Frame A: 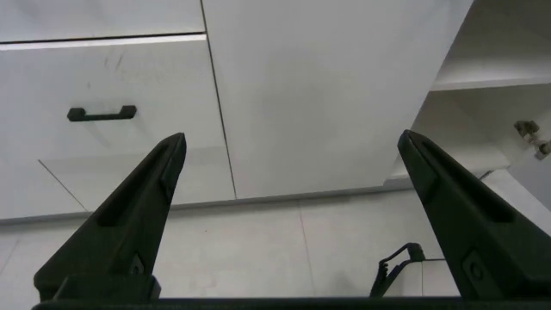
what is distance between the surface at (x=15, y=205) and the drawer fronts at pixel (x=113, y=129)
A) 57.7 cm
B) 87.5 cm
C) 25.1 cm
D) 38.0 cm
D) 38.0 cm

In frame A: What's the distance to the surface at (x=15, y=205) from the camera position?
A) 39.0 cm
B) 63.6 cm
B) 63.6 cm

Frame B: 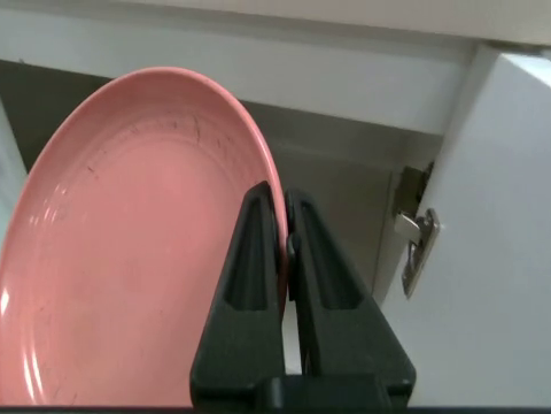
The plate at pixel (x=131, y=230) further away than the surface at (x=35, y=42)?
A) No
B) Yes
A) No

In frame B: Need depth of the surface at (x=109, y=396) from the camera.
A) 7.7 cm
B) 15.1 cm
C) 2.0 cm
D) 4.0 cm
B) 15.1 cm

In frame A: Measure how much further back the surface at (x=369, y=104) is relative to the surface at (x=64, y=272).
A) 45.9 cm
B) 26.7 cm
A) 45.9 cm

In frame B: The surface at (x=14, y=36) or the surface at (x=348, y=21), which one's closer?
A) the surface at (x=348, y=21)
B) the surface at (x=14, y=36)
A) the surface at (x=348, y=21)

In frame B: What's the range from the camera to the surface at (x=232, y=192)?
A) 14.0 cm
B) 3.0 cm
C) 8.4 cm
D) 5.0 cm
A) 14.0 cm

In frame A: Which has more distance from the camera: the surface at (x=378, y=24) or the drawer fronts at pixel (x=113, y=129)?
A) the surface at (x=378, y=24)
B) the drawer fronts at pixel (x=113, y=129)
B) the drawer fronts at pixel (x=113, y=129)

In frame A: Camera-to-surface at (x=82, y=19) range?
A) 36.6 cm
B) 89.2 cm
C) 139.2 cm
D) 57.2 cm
A) 36.6 cm

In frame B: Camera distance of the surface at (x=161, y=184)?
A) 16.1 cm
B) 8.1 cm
A) 16.1 cm

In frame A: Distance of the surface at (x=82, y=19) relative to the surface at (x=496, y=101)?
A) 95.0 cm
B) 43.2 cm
A) 95.0 cm

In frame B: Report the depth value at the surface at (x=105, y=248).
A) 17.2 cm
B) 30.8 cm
A) 17.2 cm

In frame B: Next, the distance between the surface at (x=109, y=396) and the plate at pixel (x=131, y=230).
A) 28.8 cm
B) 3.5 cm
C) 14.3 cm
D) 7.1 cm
D) 7.1 cm

